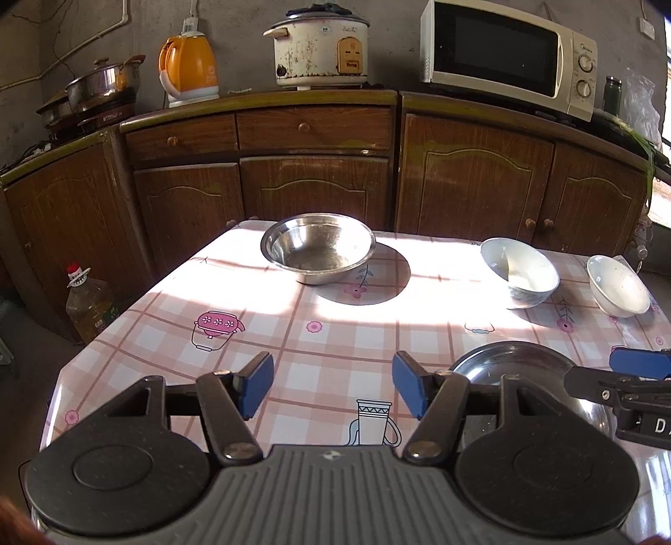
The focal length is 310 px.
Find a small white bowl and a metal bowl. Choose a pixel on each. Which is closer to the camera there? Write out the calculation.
Small white bowl: pixel (523, 277), depth ≈ 43.2 cm
Metal bowl: pixel (320, 247), depth ≈ 50.6 cm
Compare the depths: 43.2 < 50.6
Closer to the camera: small white bowl
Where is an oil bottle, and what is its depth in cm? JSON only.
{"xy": [92, 309], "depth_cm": 71.4}
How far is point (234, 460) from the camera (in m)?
0.056
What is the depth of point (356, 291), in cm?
44.1
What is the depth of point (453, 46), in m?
0.524
